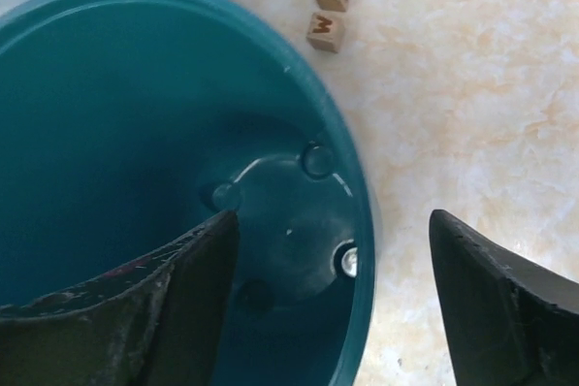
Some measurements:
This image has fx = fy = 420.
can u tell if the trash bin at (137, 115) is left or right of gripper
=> Left
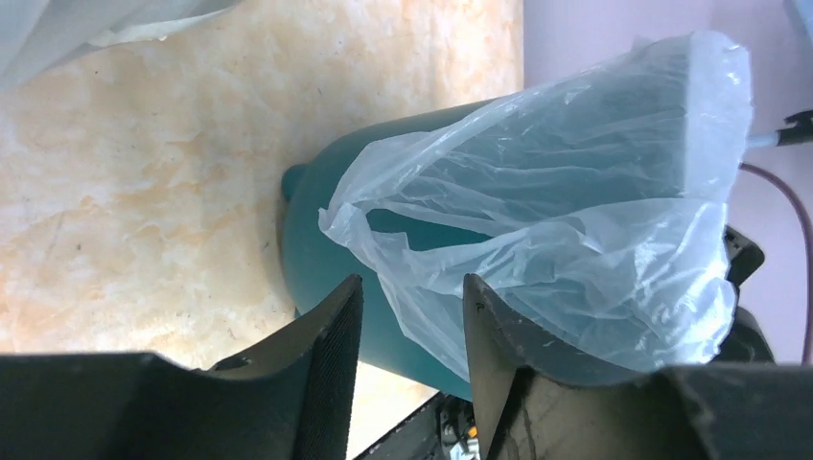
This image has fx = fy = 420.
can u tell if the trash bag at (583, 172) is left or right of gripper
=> Right
